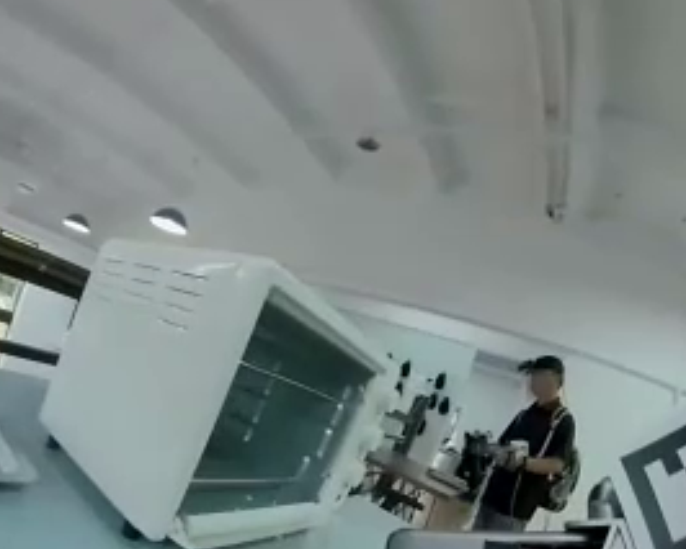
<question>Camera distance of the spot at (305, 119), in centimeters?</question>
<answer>approx. 435.2 cm</answer>
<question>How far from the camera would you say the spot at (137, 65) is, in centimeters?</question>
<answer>approx. 365.9 cm</answer>
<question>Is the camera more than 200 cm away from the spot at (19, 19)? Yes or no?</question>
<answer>yes</answer>
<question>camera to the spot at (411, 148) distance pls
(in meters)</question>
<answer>approx. 4.403 m</answer>
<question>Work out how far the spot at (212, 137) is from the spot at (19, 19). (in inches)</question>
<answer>approx. 100.5 in</answer>
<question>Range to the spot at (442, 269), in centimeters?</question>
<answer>approx. 462.7 cm</answer>
